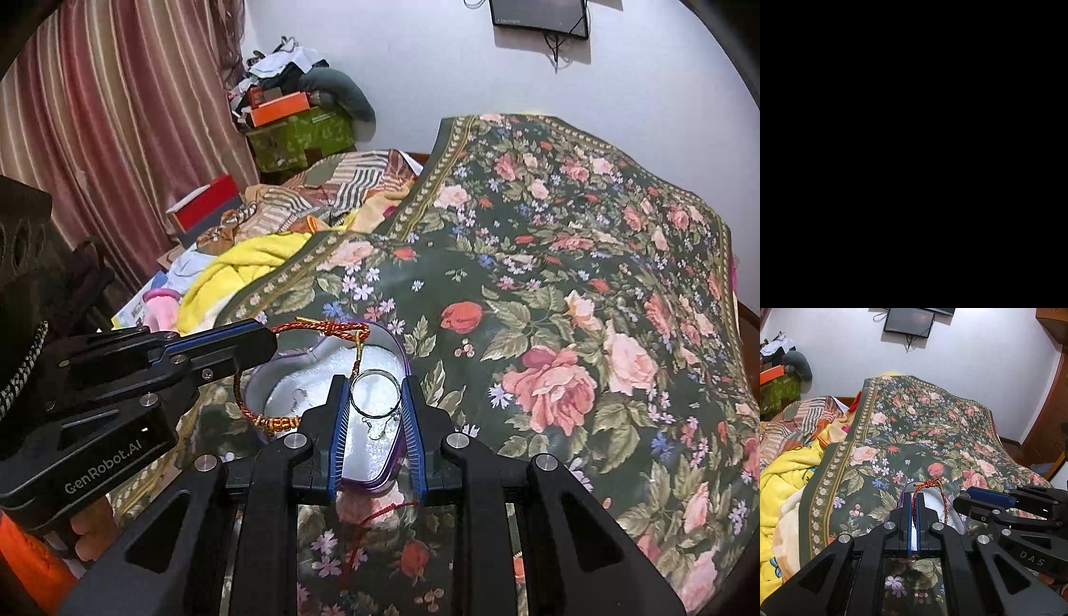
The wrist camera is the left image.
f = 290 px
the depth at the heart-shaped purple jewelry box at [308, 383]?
Around 17.4 cm.

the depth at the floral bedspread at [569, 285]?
Around 19.2 cm.

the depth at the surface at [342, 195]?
Around 82.7 cm.

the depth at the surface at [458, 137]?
Around 46.9 cm.

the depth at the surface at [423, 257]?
Around 24.3 cm.

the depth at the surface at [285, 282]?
Around 27.3 cm.

